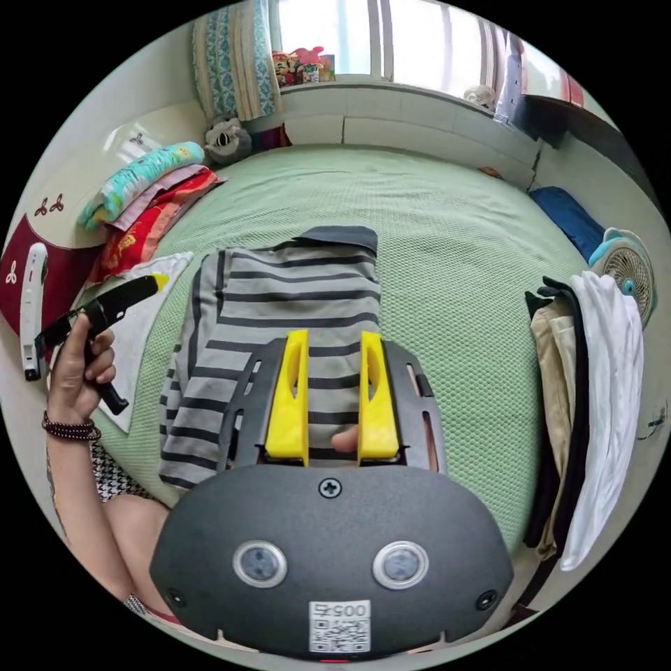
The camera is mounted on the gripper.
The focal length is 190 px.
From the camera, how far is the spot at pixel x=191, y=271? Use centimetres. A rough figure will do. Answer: roughly 31 centimetres
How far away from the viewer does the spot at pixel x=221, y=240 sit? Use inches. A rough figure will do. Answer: roughly 14 inches
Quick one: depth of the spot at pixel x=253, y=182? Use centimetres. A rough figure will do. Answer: roughly 54 centimetres
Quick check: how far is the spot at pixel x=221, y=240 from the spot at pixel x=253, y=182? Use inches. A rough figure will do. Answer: roughly 17 inches
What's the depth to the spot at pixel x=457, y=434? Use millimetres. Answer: roughly 181 millimetres
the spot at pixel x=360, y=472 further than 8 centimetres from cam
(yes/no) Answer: no
